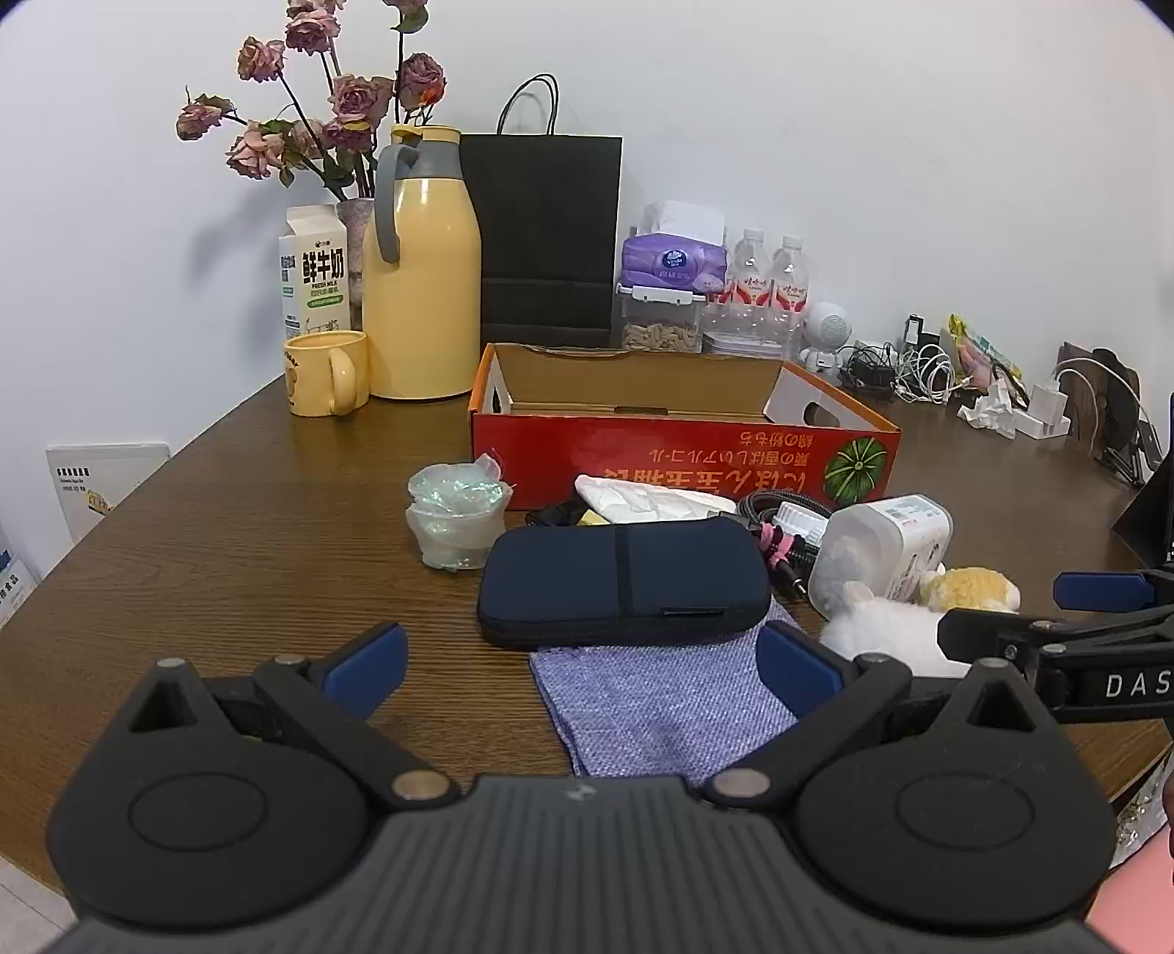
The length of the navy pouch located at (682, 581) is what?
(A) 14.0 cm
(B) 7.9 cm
A

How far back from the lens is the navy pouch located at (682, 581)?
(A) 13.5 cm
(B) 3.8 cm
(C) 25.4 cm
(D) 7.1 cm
C

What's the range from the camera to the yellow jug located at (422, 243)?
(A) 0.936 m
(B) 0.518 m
B

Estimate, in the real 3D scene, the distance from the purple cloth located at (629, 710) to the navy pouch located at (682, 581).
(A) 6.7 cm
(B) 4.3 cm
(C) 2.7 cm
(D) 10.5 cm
A

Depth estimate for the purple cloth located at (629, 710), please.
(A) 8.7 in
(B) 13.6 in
A

